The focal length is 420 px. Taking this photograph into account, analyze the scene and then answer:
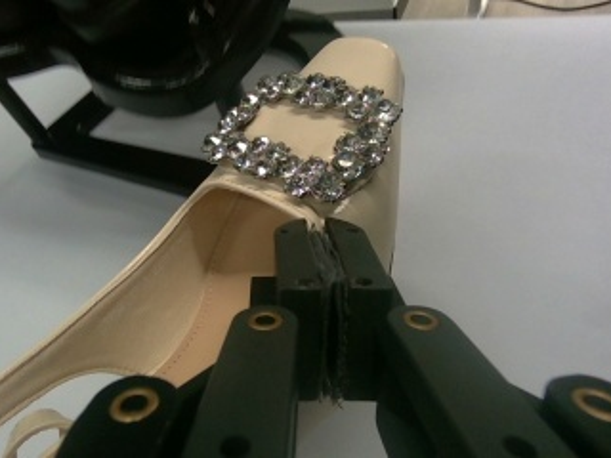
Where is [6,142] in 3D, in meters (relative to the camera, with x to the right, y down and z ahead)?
(-0.301, -0.088, 0.396)

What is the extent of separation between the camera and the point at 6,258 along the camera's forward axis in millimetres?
292

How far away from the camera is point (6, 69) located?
0.845 feet

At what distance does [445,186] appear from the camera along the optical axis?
9.75 inches

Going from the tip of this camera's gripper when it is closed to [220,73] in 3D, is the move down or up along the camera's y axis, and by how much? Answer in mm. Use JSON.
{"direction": "up", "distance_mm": 80}

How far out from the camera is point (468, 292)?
20.4 cm

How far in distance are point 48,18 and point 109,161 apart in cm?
10.9

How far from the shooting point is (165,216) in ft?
0.933

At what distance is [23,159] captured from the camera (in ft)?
1.215

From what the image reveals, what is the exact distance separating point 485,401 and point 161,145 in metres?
0.330

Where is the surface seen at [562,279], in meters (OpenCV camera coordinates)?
(0.119, 0.024, 0.199)

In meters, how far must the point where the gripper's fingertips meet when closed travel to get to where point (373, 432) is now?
0.102

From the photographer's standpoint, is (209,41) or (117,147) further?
(117,147)

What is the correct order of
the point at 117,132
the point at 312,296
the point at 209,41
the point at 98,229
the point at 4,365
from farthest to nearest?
the point at 117,132 > the point at 98,229 > the point at 4,365 > the point at 209,41 > the point at 312,296

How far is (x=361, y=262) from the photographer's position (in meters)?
0.087

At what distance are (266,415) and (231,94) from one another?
17.7 cm

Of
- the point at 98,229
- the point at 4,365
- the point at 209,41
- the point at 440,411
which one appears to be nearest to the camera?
the point at 440,411

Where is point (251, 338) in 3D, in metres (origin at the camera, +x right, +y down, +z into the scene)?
(-0.009, 0.018, 0.067)

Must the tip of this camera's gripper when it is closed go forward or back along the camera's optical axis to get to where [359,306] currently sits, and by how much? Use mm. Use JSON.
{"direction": "back", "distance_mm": 35}

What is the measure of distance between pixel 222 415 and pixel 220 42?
0.171 metres

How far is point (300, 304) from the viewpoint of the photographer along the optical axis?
0.078 metres

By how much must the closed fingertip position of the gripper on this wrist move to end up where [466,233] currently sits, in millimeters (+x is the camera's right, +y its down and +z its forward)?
(83, -6, 112)

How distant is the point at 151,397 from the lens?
0.183 feet

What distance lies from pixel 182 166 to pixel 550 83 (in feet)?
0.844

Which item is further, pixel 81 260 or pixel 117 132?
pixel 117 132

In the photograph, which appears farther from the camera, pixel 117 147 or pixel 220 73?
pixel 117 147

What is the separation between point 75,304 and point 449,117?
273 millimetres
